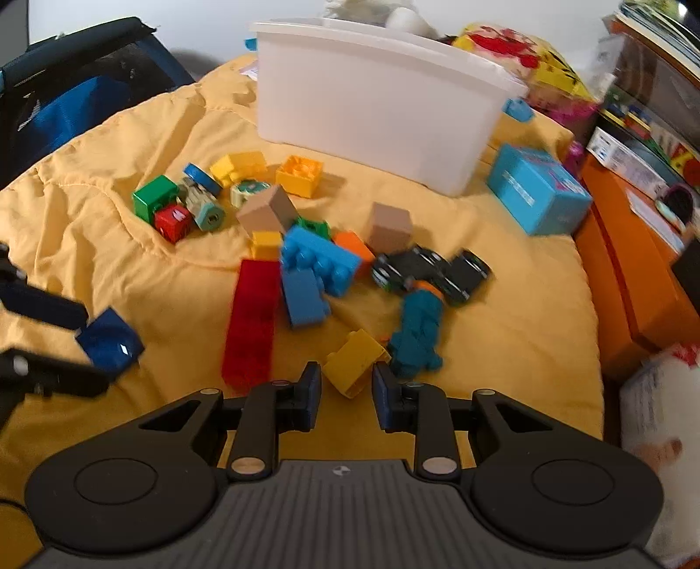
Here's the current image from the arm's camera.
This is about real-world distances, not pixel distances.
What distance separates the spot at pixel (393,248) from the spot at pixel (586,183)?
34.2 centimetres

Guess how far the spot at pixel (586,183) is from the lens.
34.6 centimetres

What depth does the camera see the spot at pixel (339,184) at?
29.3 centimetres

